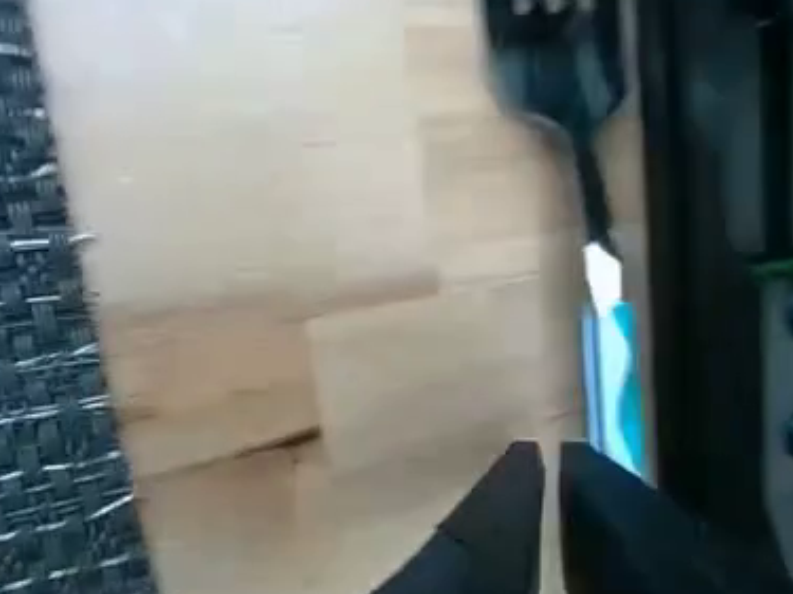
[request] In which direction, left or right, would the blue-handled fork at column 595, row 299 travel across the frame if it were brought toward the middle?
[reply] left
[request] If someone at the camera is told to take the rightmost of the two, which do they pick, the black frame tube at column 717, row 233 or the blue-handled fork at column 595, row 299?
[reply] the black frame tube
